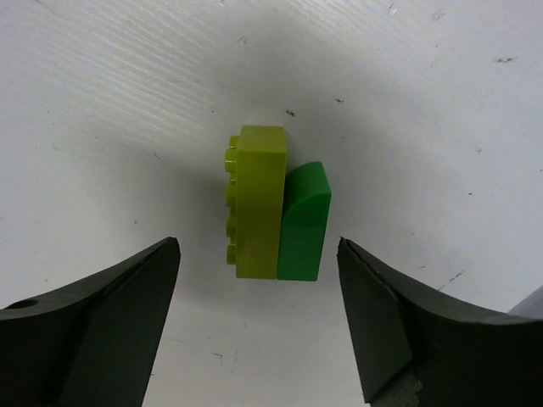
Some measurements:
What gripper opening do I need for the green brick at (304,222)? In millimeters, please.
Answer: 19 millimeters
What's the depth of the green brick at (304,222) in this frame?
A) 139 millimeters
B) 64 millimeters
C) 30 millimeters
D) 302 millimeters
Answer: A
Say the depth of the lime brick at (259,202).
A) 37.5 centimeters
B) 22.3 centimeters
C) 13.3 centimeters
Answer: C
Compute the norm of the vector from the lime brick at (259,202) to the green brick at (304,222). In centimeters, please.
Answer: 2.1 centimeters
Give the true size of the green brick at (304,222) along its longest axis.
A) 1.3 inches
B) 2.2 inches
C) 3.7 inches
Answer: B
